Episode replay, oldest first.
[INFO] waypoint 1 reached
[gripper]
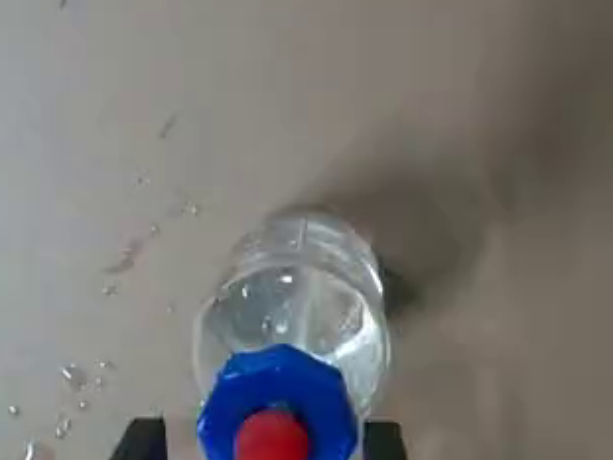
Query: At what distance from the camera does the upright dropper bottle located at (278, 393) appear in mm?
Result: 169
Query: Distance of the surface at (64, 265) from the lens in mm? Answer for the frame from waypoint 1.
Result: 276
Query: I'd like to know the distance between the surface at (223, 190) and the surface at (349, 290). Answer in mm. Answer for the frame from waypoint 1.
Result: 72
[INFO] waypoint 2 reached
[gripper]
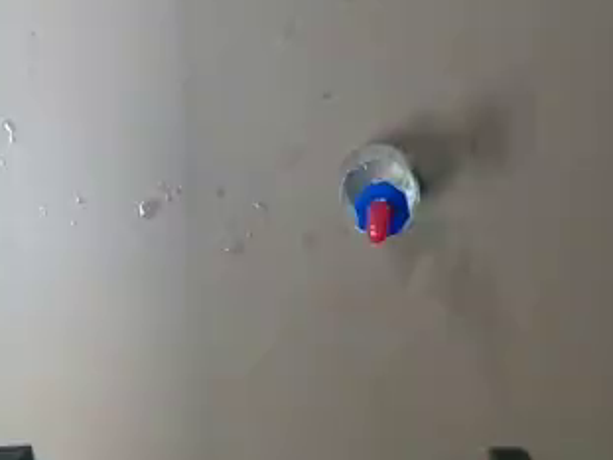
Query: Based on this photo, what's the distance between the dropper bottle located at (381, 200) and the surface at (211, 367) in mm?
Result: 243
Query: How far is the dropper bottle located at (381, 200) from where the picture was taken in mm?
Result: 478
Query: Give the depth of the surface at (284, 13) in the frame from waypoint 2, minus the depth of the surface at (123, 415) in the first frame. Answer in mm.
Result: 263
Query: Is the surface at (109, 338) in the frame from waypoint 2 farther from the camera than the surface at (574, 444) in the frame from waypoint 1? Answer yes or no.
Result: yes
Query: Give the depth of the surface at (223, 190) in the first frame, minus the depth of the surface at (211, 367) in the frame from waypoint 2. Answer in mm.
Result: -372
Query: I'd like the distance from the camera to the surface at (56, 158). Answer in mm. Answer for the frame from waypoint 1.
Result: 266
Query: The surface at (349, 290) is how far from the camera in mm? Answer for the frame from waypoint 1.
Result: 217
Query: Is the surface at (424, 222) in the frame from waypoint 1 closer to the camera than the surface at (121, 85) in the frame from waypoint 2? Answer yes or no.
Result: yes
